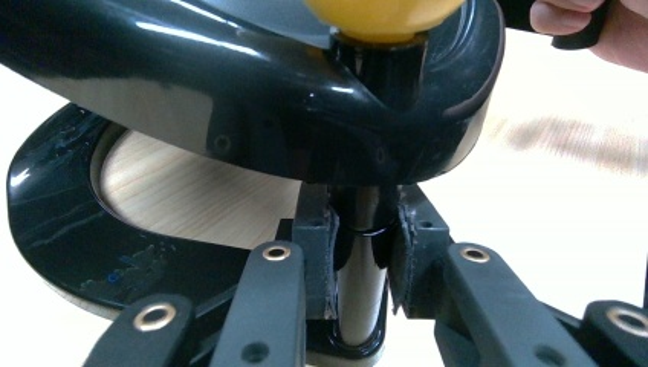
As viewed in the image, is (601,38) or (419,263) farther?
(601,38)

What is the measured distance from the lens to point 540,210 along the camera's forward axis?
0.622 ft

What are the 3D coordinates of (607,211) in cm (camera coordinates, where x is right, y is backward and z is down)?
(16.2, -18.8, 1.6)

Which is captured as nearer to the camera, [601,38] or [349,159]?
[349,159]

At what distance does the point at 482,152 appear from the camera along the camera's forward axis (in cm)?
23.0

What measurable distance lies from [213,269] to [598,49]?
0.257 metres

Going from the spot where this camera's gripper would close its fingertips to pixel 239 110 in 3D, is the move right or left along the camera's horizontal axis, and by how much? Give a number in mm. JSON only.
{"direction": "left", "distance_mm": 25}

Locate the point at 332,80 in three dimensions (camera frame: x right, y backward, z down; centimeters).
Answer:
(0.1, -5.9, -1.8)

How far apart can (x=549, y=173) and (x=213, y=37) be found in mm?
227

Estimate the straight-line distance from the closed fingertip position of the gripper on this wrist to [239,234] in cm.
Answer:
8.6

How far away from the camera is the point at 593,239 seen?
17.4 centimetres

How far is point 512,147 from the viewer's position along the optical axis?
23.4 centimetres

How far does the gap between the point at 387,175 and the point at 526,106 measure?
0.272 m

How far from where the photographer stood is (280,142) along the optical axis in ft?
0.204

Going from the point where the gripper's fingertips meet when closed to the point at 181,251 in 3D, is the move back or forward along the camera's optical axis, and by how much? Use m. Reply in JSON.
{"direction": "forward", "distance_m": 0.034}

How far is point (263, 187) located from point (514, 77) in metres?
0.269

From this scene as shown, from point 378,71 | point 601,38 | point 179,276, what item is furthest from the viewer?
point 601,38

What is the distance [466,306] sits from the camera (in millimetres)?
61

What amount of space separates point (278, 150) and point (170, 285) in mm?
95

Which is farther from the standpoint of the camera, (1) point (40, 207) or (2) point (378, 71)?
(1) point (40, 207)

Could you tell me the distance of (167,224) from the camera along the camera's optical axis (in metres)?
0.182

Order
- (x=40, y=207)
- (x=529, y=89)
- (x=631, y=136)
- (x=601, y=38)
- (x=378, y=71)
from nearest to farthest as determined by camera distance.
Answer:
1. (x=378, y=71)
2. (x=40, y=207)
3. (x=601, y=38)
4. (x=631, y=136)
5. (x=529, y=89)

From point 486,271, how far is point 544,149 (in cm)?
21.3

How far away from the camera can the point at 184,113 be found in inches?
2.49

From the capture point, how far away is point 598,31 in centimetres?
19.9

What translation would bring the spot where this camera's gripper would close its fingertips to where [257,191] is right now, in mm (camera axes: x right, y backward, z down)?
(-50, -87, -3)

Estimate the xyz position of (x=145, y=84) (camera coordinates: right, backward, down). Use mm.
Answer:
(-34, -63, -19)
